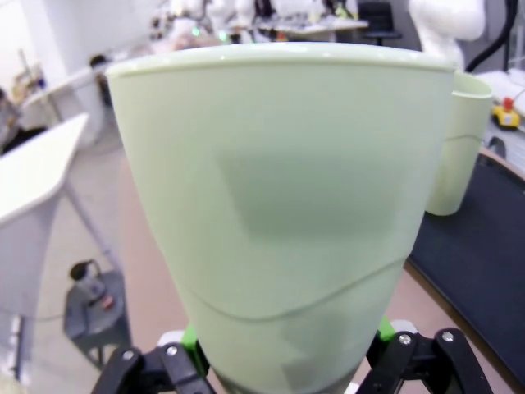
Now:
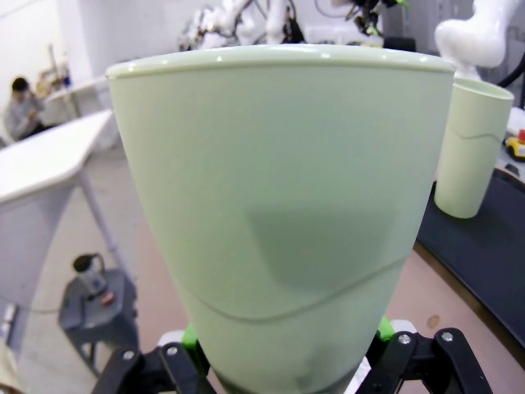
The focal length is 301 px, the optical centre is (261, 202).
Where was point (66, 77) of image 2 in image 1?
[41, 78]
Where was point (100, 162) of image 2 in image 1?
[85, 158]
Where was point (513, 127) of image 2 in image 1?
[499, 95]
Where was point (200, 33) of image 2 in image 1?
[169, 18]
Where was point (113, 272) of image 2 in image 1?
[110, 275]
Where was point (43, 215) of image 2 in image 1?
[34, 221]
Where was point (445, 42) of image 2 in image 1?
[420, 14]
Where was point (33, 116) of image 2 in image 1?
[12, 123]
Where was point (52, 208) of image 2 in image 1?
[42, 213]
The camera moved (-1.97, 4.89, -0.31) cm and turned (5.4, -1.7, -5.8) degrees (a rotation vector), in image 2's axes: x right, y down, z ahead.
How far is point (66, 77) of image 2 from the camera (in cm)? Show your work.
In image 1: (41, 78)
Lens distortion: too large to triangulate
Depth by eye ≈ 266.9 cm
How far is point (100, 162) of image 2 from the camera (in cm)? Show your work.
In image 1: (85, 158)
Lens distortion: too large to triangulate
Depth by eye ≈ 291.3 cm
